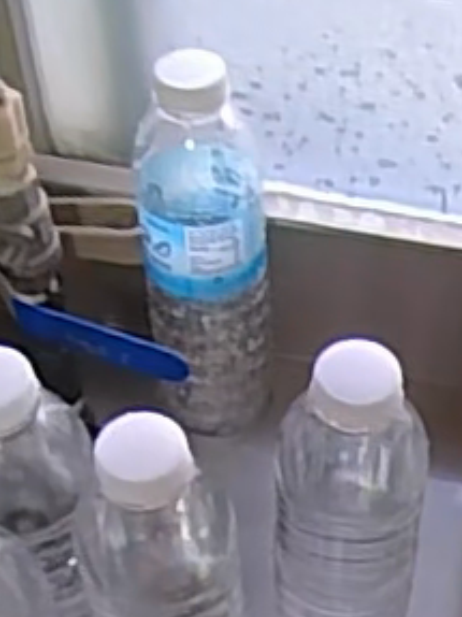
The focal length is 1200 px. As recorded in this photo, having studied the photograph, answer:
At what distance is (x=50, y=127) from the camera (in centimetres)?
76.7

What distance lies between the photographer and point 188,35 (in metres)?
0.689

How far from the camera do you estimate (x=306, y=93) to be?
2.272 ft

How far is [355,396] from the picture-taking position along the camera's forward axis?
409 mm

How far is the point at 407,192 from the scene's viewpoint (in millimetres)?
716

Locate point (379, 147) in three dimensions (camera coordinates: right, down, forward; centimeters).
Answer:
(8.5, -9.1, 70.0)

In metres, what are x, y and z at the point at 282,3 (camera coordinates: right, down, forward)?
(0.028, -0.159, 0.661)

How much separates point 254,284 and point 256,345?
3.6 centimetres

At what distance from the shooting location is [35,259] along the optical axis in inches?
22.34

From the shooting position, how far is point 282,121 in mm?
710

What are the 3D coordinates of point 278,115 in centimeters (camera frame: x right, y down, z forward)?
(2.8, -10.9, 70.7)

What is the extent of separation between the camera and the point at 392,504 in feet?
1.494

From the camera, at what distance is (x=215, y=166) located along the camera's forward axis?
1.947 ft

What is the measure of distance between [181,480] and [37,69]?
1.343 ft
